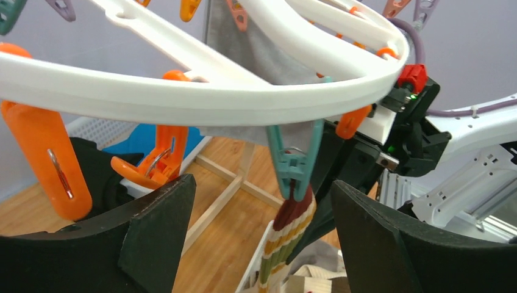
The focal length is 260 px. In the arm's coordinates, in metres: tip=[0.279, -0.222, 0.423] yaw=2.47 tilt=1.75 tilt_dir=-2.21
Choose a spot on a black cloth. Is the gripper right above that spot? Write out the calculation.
Black cloth: at (108, 191)
Spot straight below the gripper: (261, 182)
Offset right in the picture ~ -0.225 m
Offset up in the picture ~ 0.207 m, ignoring height (the point only appears below the landing spot because of the viewpoint)
Picture right, in the arm's axes = (cos(yaw), sin(yaw)) = (cos(2.47), sin(2.47)) = (-0.783, 0.622)
Picture up, in the arm's axes = (-sin(yaw), cos(yaw)) = (-0.622, -0.783)
Move = offset right * picture right + offset up * picture up = -0.225 * (-0.783, 0.622) + 0.207 * (-0.622, -0.783) = (0.047, -0.302) m
Goal = tip + move = (0.279, -0.222) + (0.047, -0.302) = (0.326, -0.524) m
Length of the move = sqrt(0.047**2 + (-0.302)**2) = 0.306 m
Lined up (within 0.02 m)? 0.306 >= 0.02, so no
